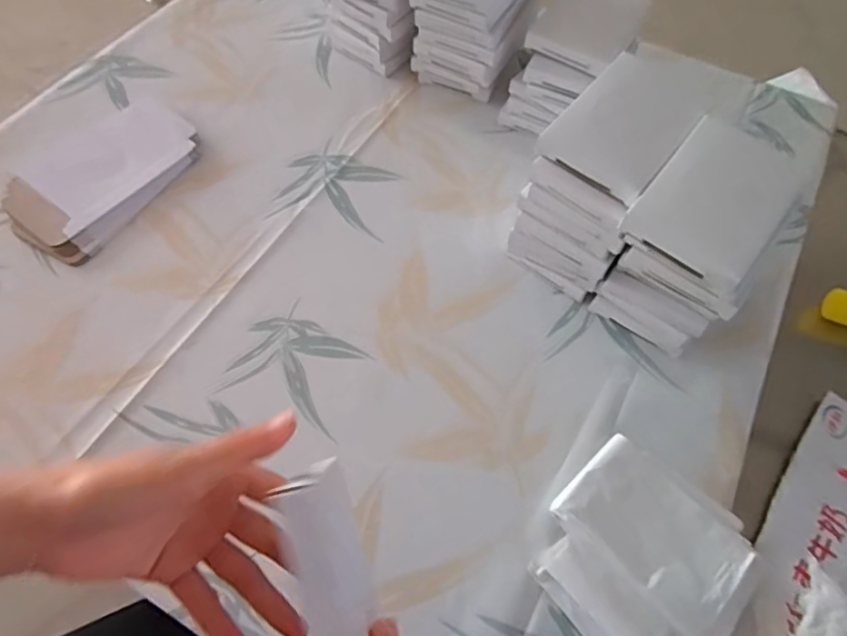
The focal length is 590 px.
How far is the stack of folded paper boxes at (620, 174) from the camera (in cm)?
49.9
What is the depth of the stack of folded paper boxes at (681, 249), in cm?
47.0
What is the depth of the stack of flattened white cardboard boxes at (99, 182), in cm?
58.2
